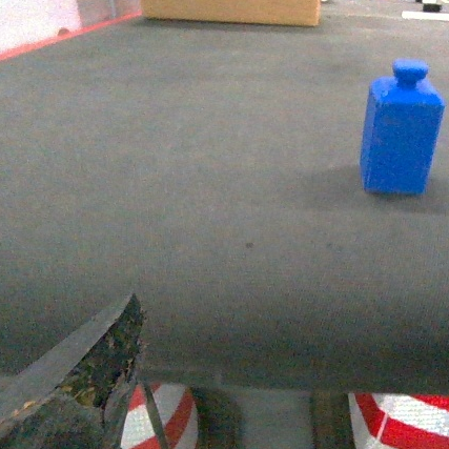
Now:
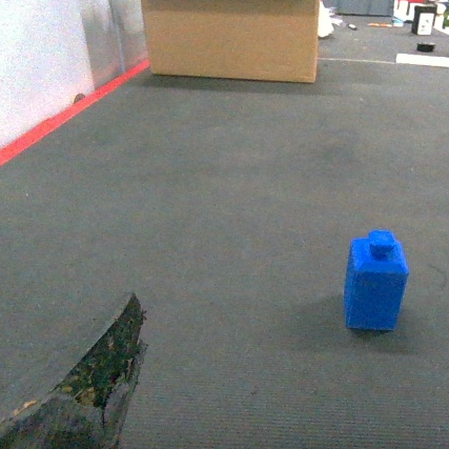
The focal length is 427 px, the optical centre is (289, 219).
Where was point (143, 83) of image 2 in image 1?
[135, 24]
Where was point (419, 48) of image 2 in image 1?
[425, 9]
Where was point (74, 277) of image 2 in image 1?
[36, 149]
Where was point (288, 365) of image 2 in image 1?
[294, 221]
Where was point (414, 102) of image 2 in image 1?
[425, 40]
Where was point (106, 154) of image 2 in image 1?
[88, 66]
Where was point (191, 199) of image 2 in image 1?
[181, 96]
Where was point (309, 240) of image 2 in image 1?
[316, 125]
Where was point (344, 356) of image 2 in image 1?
[363, 214]
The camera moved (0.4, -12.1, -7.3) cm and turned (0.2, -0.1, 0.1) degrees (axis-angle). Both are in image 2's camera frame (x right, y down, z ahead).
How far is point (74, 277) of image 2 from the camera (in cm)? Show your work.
In image 1: (36, 149)
Lens distortion: small
Without the rotation = (36, 149) rotated by (-0.2, 0.1, -0.1) degrees = (37, 151)
Shift in y = 151 - 277 = -126 px
Pixels from centre = 151 - 219 = -68 px
Depth = (focal length * move down - pixels from centre * move ahead) / shift = (427 * (-12.1) - (-68) * (-7.3)) / (-126) = (-5166.7 - 496.4) / (-126) = -5663.1 / (-126) = 44.9 cm
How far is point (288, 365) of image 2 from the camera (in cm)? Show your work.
In image 1: (294, 221)
Lens distortion: small
Without the rotation = (294, 221) rotated by (-0.2, 0.1, -0.1) degrees = (295, 222)
Shift in y = 222 - 365 = -143 px
Pixels from centre = 222 - 219 = 3 px
Depth = (focal length * move down - pixels from centre * move ahead) / shift = (427 * (-12.1) - 3 * (-7.3)) / (-143) = (-5166.7 - (-21.9)) / (-143) = -5144.8 / (-143) = 36.0 cm
